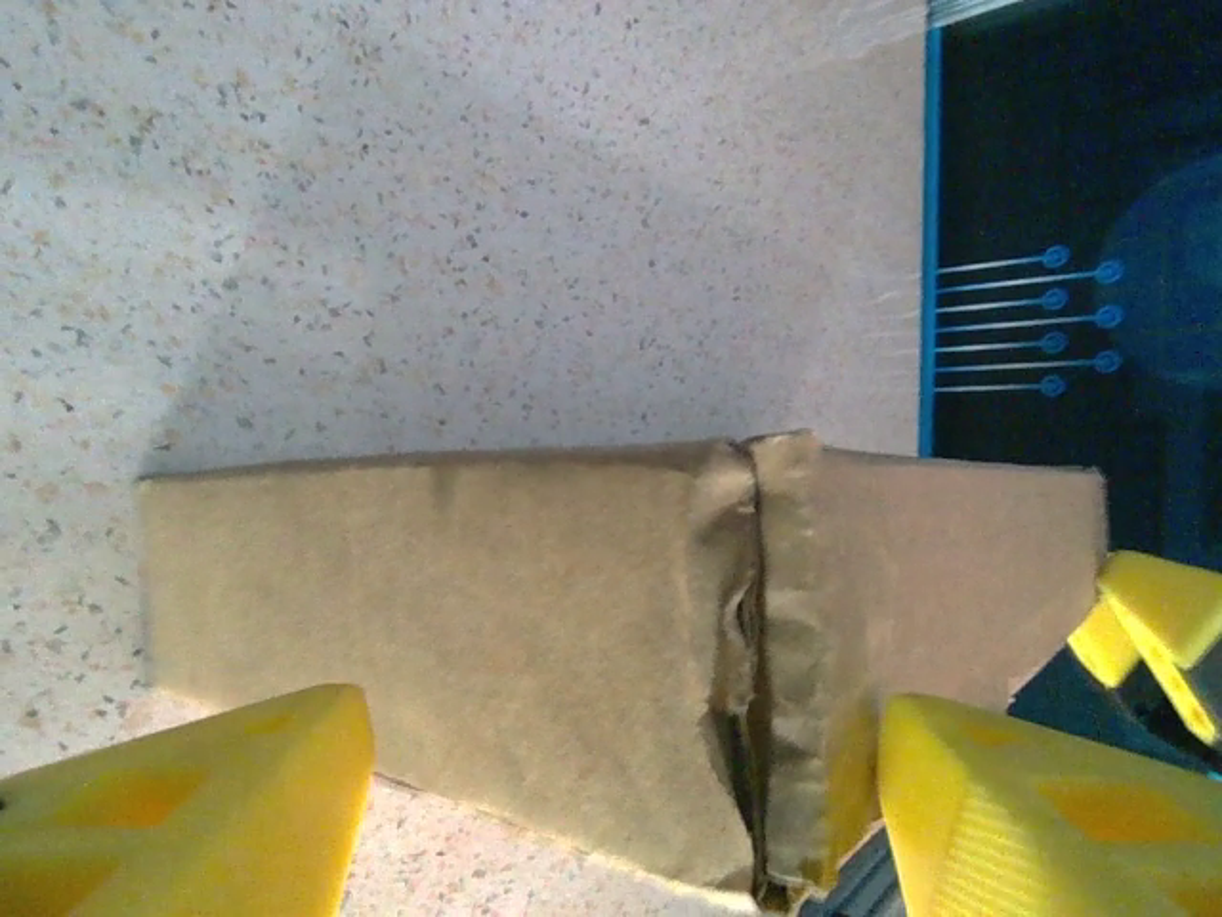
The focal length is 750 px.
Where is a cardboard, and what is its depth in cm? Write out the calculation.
Pixel: (631, 650)
Edges: (618, 450), (642, 867)
Size in the image = √((642 − 618)² + (867 − 450)²) = 418 px
Physical size ≈ 4.9 cm
Distance = focal length × physical size ÷ size in the image = 750 × 4.9 ÷ 418 = 8.8 cm
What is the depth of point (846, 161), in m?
0.498
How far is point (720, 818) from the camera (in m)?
0.079
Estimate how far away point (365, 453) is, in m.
0.219
